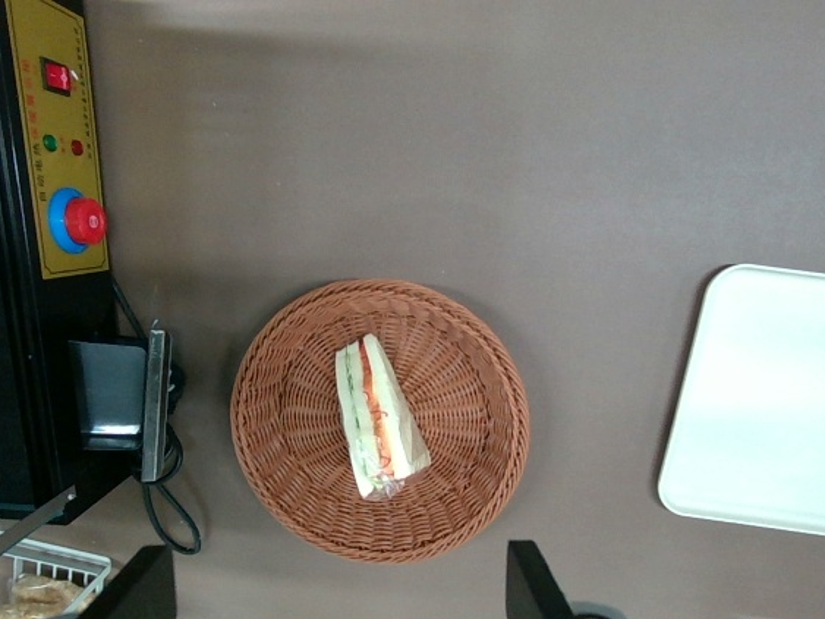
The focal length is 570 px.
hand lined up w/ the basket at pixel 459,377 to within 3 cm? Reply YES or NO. NO
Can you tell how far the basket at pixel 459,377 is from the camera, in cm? 57 cm
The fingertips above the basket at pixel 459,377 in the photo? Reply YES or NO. NO
